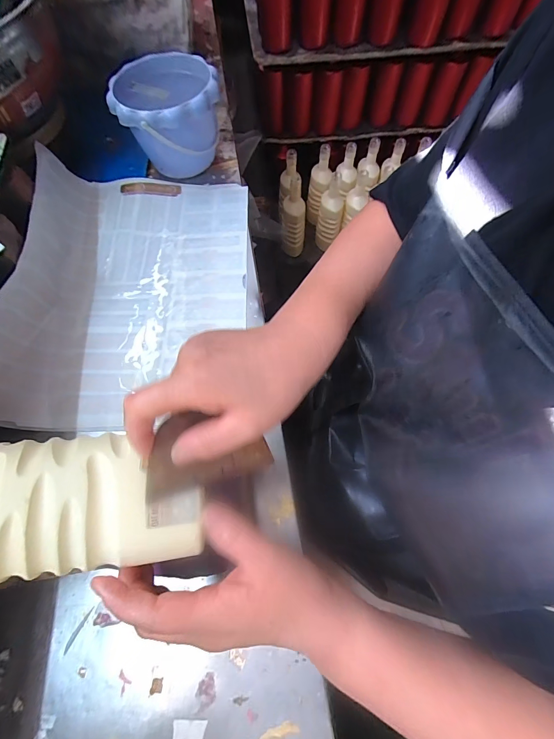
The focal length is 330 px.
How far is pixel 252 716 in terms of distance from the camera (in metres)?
0.273

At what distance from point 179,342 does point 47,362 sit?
0.518 feet

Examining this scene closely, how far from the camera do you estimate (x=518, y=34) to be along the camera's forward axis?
0.191 metres

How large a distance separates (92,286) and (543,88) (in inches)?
19.43

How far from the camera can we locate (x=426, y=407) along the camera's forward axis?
0.705 feet

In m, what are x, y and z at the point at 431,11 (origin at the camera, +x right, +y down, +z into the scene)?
(0.394, -0.909, 0.832)

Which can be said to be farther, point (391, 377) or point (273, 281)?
point (273, 281)

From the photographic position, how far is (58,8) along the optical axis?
0.487 meters

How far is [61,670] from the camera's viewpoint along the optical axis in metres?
0.293

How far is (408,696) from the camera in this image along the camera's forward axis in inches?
7.93

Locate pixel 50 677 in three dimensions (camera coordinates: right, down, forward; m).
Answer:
(-0.202, 0.275, 0.293)

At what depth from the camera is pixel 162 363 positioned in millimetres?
407

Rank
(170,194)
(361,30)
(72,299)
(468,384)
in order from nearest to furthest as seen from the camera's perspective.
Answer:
(468,384) < (72,299) < (170,194) < (361,30)

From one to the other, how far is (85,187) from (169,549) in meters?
0.542

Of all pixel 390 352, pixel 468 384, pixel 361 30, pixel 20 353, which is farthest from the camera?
pixel 361 30

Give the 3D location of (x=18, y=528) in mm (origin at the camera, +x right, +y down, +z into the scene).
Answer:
(-158, 97, 200)

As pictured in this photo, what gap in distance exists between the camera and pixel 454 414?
19.9cm

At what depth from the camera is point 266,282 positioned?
3.660ft

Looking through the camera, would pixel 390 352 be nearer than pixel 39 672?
Yes

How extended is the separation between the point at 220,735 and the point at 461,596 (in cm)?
23.9

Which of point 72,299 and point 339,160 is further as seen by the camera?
point 339,160

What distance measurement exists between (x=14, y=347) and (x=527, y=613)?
0.509 meters

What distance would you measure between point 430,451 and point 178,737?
0.316m
